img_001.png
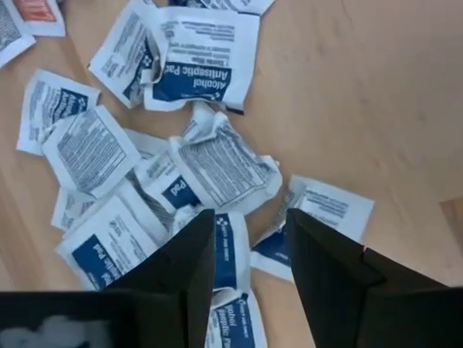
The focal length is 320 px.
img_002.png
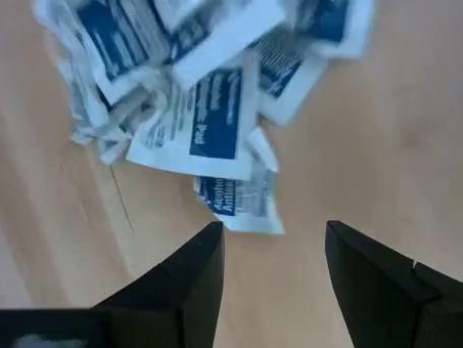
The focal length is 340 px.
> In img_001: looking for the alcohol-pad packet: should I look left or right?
left
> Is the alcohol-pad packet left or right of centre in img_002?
right
